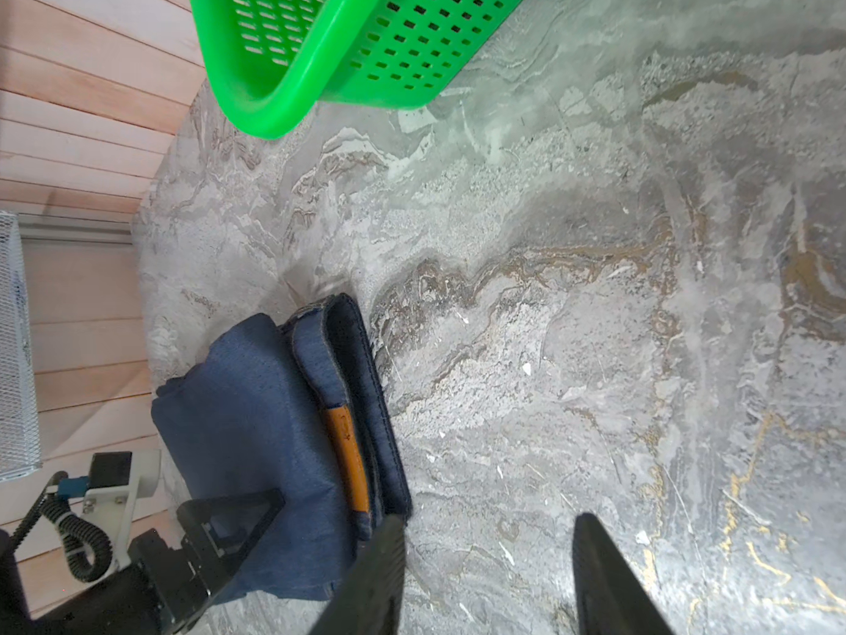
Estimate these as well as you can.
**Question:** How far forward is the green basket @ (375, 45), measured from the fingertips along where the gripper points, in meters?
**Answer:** approx. 0.14 m

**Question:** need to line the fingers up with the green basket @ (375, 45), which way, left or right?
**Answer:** left

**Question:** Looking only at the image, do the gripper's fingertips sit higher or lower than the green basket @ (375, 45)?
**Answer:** lower

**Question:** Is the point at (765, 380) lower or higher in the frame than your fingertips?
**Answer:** higher

